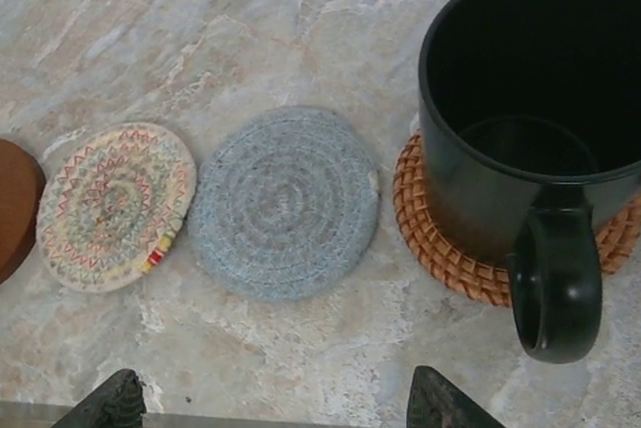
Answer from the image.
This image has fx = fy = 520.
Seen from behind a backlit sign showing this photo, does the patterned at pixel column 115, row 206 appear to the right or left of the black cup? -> right
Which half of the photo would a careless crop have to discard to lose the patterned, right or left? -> left
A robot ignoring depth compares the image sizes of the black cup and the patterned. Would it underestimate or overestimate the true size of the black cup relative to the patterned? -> overestimate
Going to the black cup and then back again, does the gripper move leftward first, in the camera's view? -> no
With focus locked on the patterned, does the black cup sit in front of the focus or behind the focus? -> in front of the focus
